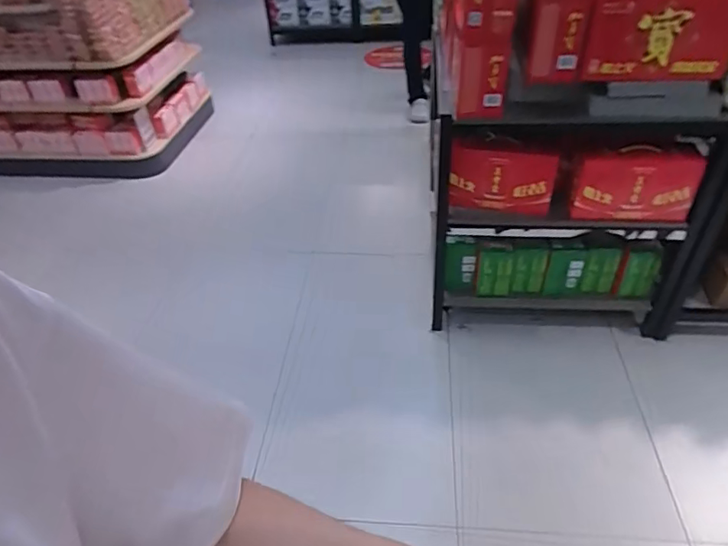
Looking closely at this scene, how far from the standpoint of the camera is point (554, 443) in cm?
156.1

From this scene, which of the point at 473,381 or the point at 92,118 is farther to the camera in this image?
the point at 92,118

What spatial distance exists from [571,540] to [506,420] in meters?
0.386

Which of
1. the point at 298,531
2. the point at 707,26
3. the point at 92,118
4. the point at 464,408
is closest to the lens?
the point at 298,531

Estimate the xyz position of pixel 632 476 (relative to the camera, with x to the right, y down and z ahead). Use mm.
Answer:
(739, 560, 1416)

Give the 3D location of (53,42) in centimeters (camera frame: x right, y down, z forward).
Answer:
(-134.3, -99.6, 223.8)

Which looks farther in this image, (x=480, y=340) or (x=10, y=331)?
(x=480, y=340)

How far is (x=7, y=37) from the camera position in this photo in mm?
2286

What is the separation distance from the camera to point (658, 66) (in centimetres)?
120.1

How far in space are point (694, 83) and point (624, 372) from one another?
87.7 cm

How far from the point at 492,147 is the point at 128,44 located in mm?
1896

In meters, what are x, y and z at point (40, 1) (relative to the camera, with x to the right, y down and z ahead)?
(-1.358, -1.137, 2.173)

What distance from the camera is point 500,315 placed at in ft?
6.003

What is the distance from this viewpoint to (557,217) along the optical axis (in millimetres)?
1537

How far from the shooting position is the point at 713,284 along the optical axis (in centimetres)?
179.0

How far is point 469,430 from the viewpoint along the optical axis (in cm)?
166.1

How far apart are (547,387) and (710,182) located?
755 millimetres

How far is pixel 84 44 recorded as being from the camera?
7.439 feet

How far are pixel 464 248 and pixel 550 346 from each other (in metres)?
0.458

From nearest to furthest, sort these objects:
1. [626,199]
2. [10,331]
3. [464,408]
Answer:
[10,331] → [626,199] → [464,408]

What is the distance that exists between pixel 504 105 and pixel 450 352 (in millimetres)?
873

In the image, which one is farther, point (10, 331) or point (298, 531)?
point (298, 531)

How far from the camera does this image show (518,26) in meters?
1.181
